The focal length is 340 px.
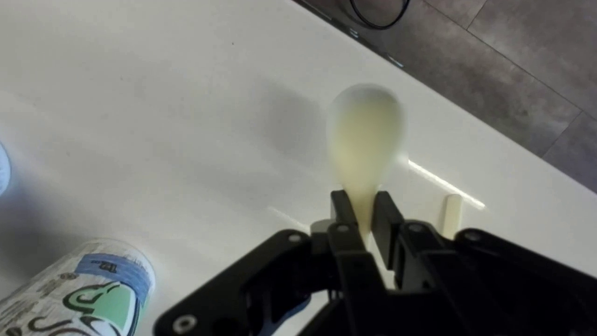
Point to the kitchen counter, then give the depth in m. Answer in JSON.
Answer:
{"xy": [139, 117], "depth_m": 0.202}

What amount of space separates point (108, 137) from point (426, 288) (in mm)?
194

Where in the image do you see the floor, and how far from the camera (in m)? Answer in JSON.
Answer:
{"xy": [513, 93], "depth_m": 1.001}

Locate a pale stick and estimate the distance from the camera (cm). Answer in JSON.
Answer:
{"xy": [451, 215], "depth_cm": 21.6}

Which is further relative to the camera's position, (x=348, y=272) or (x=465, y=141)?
(x=465, y=141)

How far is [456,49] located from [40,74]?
1.004 m

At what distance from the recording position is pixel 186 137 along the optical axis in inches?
8.10

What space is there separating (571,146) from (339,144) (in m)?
1.195

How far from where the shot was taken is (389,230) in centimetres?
13.7

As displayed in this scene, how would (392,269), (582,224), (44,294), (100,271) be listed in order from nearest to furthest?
(392,269)
(44,294)
(100,271)
(582,224)

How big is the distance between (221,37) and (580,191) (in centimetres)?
23.2

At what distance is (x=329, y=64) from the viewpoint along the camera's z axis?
0.188 meters

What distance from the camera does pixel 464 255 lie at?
114mm

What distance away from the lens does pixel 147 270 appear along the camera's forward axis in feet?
0.769

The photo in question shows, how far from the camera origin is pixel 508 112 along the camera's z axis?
102.1 centimetres

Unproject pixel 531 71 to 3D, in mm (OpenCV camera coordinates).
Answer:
(657, -282, 977)

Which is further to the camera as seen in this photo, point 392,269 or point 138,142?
point 138,142

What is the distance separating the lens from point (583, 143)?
1.053 m

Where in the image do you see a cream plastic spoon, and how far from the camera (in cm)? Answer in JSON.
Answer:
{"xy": [365, 125], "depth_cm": 18.0}

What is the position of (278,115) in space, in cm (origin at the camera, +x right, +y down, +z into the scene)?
(-1.3, -3.2, 19.9)

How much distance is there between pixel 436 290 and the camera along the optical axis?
9.2 centimetres
